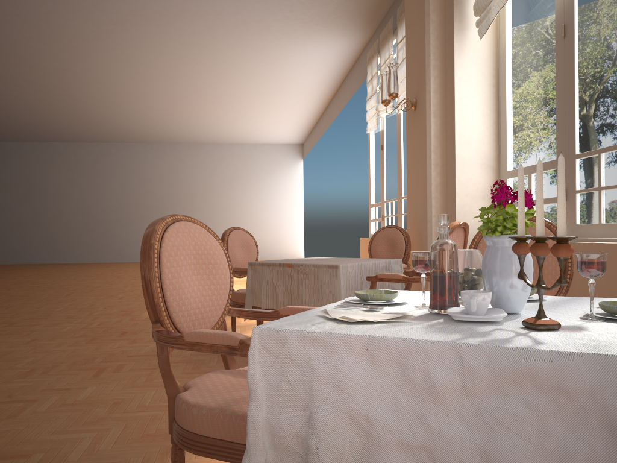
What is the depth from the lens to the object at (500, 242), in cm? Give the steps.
Edges: (505, 182), (501, 309)
True size parallel to the image plane ~ 28.5 cm
Apparent size = sqrt((505 - 501)**2 + (309 - 182)**2) = 127 px
Focal length ~ 530 px
Depth = focal length * true size / apparent size = 530 * 28.5 / 127 = 118.9 cm
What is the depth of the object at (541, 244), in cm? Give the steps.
Edges: (521, 165), (545, 330)
True size parallel to the image plane ~ 31.7 cm
Apparent size = sqrt((545 - 521)**2 + (330 - 165)**2) = 167 px
Depth = focal length * true size / apparent size = 530 * 31.7 / 167 = 100.6 cm
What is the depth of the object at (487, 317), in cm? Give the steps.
Edges: (448, 314), (506, 314)
True size parallel to the image plane ~ 12.2 cm
Apparent size = 506 - 448 = 58 px
Depth = focal length * true size / apparent size = 530 * 12.2 / 58 = 111.5 cm
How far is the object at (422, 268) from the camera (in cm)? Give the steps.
Edges: (420, 251), (420, 308)
True size parallel to the image plane ~ 14.0 cm
Apparent size = 308 - 251 = 57 px
Depth = focal length * true size / apparent size = 530 * 14.0 / 57 = 130.2 cm
